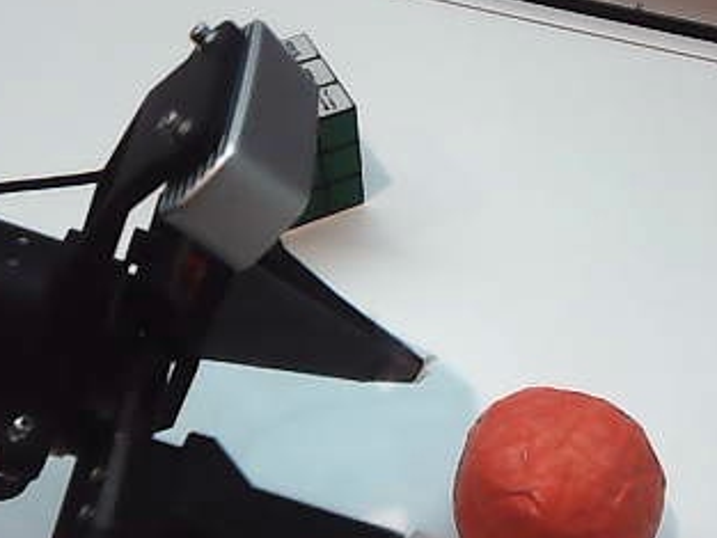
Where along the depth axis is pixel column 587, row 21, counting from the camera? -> 0.568 meters
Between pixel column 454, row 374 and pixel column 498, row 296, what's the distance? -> 0.045 meters
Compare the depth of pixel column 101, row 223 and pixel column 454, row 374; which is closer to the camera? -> Pixel column 101, row 223
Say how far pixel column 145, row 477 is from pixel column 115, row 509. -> 0.011 meters
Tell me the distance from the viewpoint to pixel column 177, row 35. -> 0.580 meters
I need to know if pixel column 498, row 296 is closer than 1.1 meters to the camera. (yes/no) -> Yes
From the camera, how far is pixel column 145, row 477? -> 0.235 meters
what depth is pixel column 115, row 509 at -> 0.226 meters
